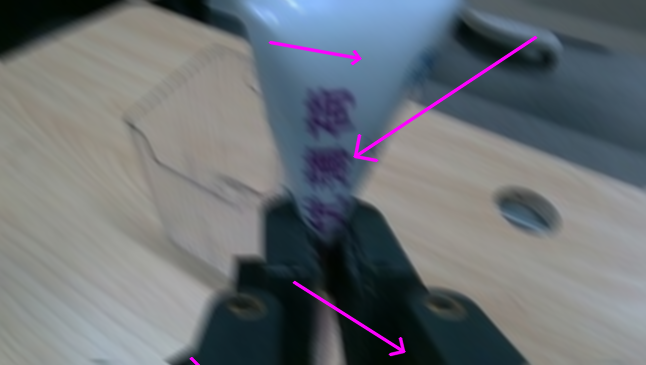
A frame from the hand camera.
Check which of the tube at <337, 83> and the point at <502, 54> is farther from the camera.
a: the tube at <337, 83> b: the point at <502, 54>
b
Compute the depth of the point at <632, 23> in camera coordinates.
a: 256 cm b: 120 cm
b
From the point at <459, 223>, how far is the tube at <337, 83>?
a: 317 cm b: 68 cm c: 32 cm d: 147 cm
c
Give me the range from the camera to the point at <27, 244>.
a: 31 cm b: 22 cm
a
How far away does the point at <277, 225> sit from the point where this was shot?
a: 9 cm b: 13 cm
a
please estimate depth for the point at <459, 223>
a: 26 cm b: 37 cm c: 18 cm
b
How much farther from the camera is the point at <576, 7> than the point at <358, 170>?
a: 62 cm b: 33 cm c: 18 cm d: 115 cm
d
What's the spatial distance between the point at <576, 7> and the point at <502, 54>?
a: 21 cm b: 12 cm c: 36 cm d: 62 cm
d
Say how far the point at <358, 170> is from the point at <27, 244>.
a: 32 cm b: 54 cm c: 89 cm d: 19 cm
a
